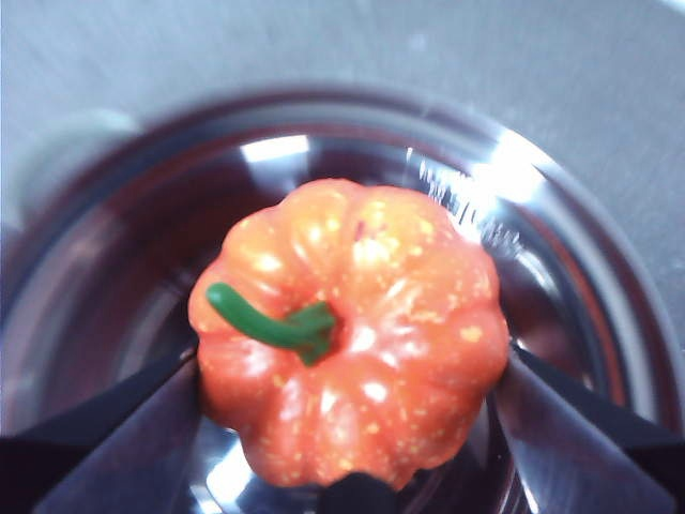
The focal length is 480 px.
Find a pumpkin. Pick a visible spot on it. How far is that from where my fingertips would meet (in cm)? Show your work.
Where the fingertips would meet: at (350, 348), depth ~ 13.4 cm
Pumpkin: at (353, 332), depth ~ 10.1 cm
Ahead = object depth - fingertip depth = 10.1 - 13.4 = -3.3 cm
Right of the fingertips ~ 0.1 cm
Down from the fingertips ~ -1.0 cm
Straight-line distance = sqrt(ahead**2 + right**2 + down**2) = sqrt((-3.3)**2 + 0.1**2 + (-1.0)**2) = 3.4 cm
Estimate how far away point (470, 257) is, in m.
0.106
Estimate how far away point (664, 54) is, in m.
0.400
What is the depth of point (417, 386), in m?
0.094
